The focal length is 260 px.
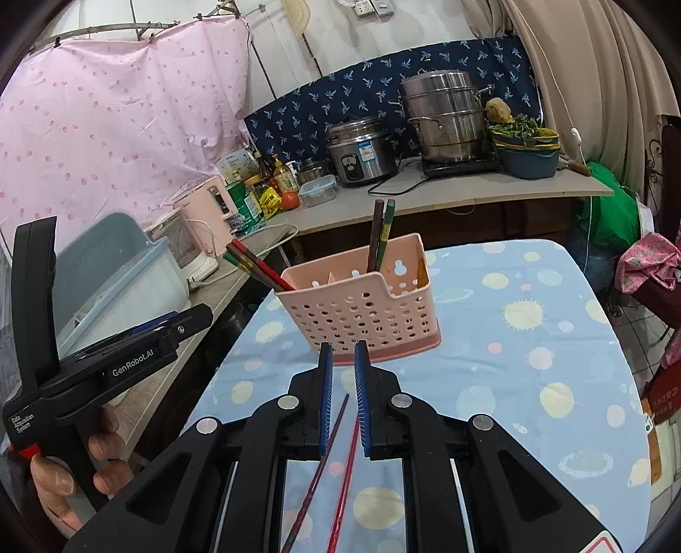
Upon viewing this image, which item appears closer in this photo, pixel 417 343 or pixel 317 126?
pixel 417 343

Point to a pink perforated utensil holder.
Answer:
(362, 310)

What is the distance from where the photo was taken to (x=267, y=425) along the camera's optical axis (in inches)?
2.56

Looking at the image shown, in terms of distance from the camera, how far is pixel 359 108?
100.9 cm

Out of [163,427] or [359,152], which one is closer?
[163,427]

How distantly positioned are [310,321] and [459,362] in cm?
20.1

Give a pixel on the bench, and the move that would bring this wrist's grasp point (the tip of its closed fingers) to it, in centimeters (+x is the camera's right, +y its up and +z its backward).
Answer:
(531,362), offset (23.4, -5.8, -12.7)

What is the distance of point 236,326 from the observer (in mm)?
737

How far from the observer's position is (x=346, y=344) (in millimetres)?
352

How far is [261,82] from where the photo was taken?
1.072m

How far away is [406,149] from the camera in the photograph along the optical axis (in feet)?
3.679

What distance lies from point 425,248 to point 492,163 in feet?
1.258

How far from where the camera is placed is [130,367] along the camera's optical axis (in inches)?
3.62

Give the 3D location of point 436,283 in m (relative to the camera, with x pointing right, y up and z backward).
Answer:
(0.166, 0.005, -0.448)

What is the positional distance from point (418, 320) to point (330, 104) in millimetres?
1148

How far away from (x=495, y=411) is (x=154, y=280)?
24.74 inches

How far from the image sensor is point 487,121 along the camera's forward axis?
28.72 inches

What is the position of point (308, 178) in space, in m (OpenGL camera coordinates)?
(-0.156, 0.501, -1.150)

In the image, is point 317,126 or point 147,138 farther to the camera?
point 317,126
